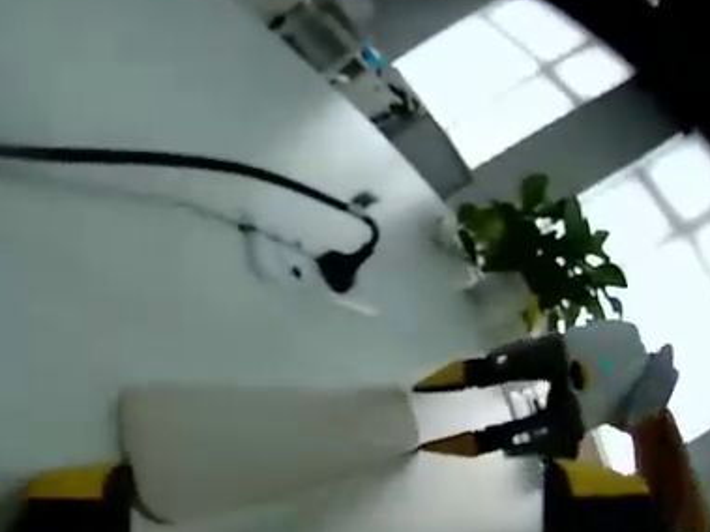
Which is further off, point <132, 4> or point <591, 126>?
1: point <591, 126> 2: point <132, 4>
1
What distance is point <643, 118> from the camera at?
1: 2.2m 2: 4.8m 3: 22.3m 4: 10.3m
1
How far does point <643, 118> sit from point <298, 334>?
1: 1.8m 2: 1.0m 3: 3.2m 4: 5.7m
3
distance camera point <484, 124>
1: 5.9m 2: 3.0m
2
Which sits closer to the camera, point <281, 274> or point <532, 0>, in this frame?
1: point <281, 274> 2: point <532, 0>
1
